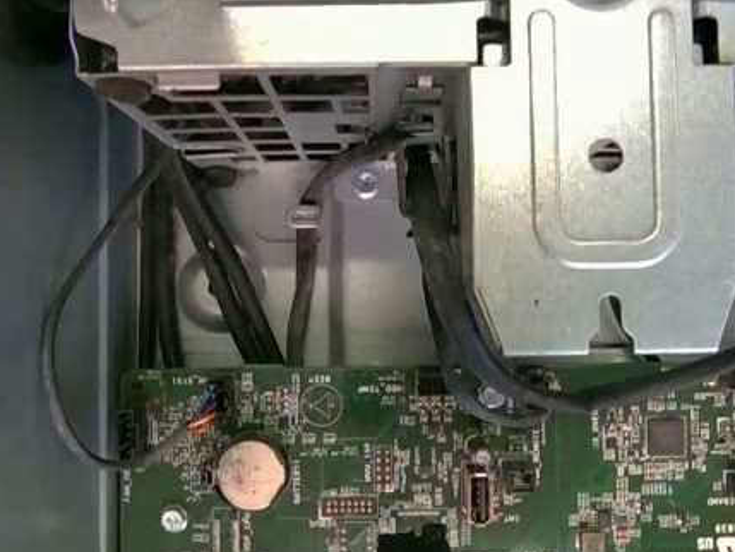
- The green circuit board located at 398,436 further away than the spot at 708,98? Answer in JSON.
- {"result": true}
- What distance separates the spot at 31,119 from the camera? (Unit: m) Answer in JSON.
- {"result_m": 0.158}
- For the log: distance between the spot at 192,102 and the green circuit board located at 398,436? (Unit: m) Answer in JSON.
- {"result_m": 0.111}
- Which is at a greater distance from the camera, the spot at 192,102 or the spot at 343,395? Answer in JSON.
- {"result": "spot at 343,395"}
